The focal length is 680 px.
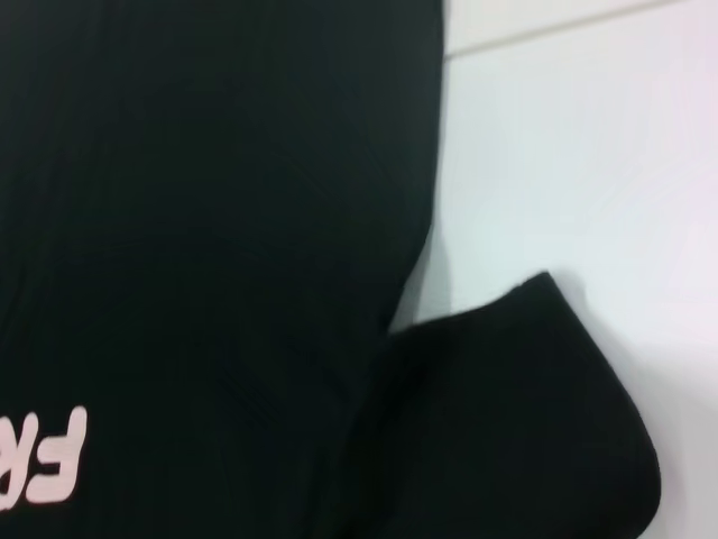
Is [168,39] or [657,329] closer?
[657,329]

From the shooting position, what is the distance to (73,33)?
55.4cm

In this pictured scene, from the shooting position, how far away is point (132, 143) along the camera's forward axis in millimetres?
456

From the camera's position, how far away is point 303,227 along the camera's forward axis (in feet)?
1.16

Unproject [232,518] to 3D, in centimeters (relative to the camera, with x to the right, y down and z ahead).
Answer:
(-5.8, 10.7, 29.8)

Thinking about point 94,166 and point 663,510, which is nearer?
point 663,510

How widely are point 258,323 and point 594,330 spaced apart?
160 millimetres

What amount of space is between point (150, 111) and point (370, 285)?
0.774 feet

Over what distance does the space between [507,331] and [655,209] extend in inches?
3.02

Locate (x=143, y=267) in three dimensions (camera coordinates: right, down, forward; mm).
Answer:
(-129, -2, 396)

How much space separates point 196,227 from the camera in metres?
0.39

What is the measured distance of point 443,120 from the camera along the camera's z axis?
345 millimetres

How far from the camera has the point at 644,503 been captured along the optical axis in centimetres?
22.7

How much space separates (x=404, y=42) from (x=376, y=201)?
104 mm

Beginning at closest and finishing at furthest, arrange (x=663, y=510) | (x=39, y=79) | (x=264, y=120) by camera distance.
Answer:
(x=663, y=510), (x=264, y=120), (x=39, y=79)

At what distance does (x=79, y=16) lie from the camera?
1.845 ft

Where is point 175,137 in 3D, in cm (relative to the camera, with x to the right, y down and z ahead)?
(-12.2, -8.6, 43.8)

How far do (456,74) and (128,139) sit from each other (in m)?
0.23

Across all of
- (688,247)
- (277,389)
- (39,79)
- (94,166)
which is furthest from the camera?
(39,79)

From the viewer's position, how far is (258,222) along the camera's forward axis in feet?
1.22

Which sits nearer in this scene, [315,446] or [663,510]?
[663,510]

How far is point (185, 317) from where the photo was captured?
364 millimetres

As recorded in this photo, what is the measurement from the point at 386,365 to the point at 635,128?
148mm
